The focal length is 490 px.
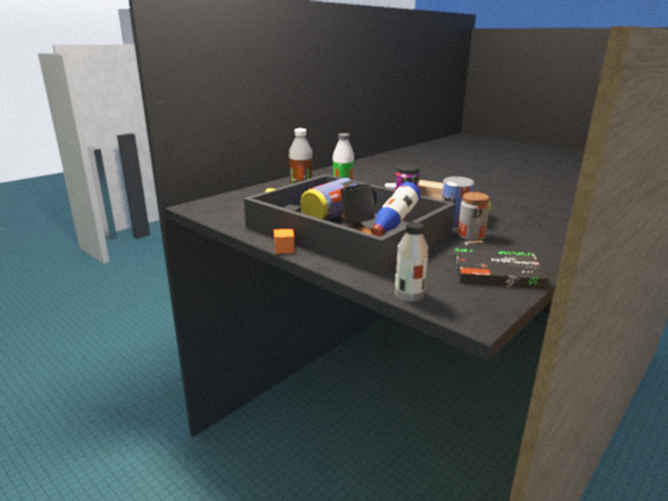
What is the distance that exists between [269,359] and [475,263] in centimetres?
107.6

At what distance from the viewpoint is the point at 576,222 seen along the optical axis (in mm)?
591

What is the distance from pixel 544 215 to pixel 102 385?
5.514 feet

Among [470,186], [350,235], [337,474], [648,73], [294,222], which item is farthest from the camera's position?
[337,474]

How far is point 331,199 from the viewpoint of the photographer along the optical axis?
46.44 inches

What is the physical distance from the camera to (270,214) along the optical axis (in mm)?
1112

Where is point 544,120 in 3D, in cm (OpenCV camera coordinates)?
(92.6, -57.2, 213.8)

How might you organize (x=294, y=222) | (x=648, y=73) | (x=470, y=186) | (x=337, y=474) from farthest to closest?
1. (x=337, y=474)
2. (x=470, y=186)
3. (x=294, y=222)
4. (x=648, y=73)

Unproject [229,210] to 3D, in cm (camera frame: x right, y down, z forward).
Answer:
(-28.2, -10.8, 130.7)

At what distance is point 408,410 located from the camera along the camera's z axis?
1763mm

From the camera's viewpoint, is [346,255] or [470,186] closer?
[346,255]

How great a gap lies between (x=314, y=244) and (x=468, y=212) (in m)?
0.355

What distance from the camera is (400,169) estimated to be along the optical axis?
132.9 centimetres

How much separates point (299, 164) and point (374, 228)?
0.424m

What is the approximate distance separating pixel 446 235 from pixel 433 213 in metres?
0.097

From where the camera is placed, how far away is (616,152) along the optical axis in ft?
1.950

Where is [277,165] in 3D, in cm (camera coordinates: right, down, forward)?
(-18.5, -27.6, 157.8)

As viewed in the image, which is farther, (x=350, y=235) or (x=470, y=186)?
(x=470, y=186)

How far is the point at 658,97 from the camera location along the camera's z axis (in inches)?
27.01

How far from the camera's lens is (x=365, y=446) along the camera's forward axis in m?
1.608

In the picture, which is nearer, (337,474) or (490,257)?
(490,257)

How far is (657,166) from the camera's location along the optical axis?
2.743 feet

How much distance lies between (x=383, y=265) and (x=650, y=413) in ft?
4.717
